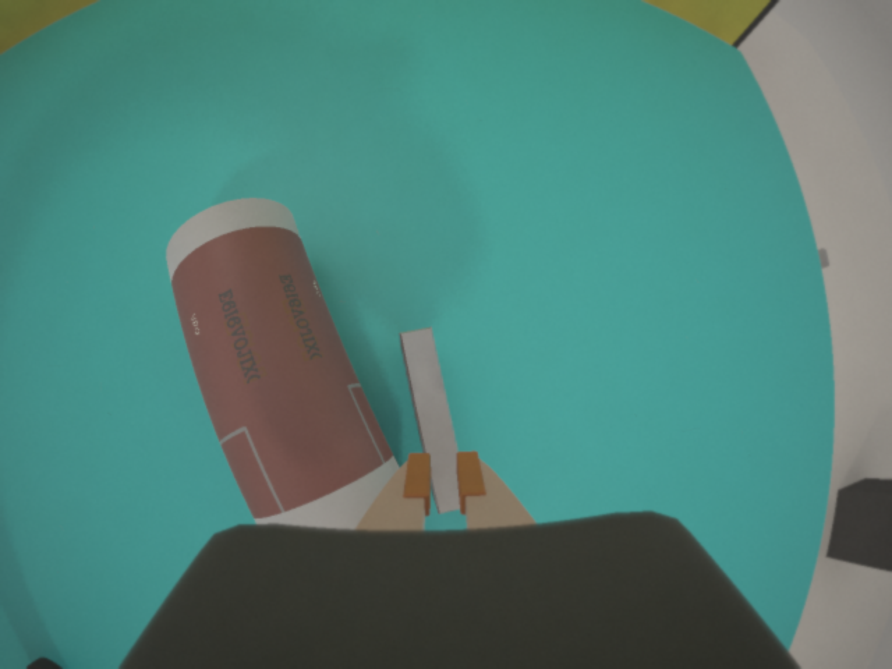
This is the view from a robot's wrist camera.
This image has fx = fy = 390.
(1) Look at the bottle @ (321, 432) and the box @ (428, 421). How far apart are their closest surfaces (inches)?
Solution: 0.3
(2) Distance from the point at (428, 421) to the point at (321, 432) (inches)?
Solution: 1.9
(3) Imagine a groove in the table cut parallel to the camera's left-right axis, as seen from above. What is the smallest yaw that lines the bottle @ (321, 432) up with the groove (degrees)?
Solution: 65
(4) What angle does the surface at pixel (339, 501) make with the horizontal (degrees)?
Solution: 21
